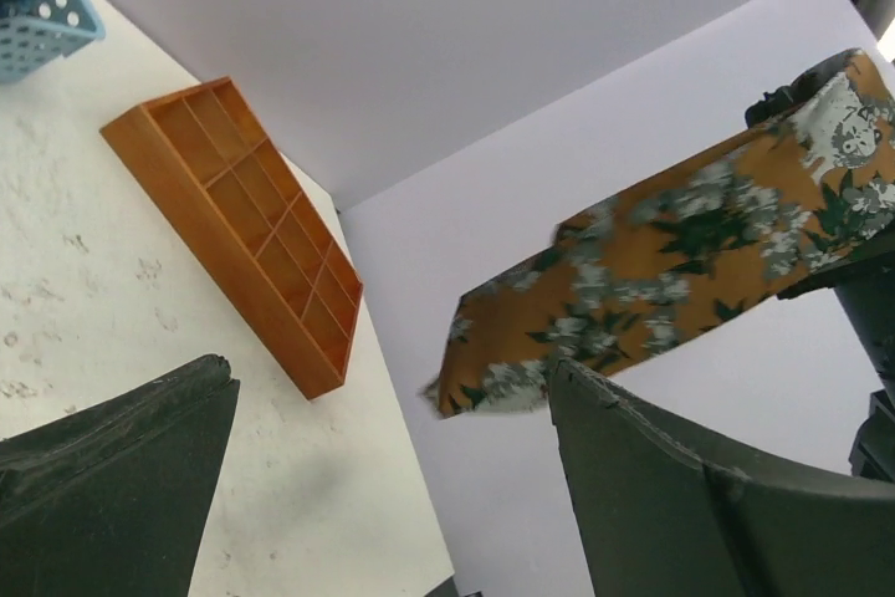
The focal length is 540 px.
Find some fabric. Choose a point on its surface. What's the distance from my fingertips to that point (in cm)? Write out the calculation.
Where the fingertips would meet: pixel (388, 366), depth ≈ 14.9 cm
Fabric: pixel (660, 261), depth ≈ 21.9 cm
Forward = object depth - fingertip depth = 21.9 - 14.9 = 7.0 cm
Right of the fingertips ≈ 10.9 cm
Down from the fingertips ≈ -3.5 cm
Straight-line distance = sqrt(forward^2 + right^2 + down^2) = sqrt(7.0^2 + 10.9^2 + (-3.5)^2) = 13.4 cm
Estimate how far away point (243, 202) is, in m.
0.600
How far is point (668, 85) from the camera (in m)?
0.941
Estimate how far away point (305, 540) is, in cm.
50.2
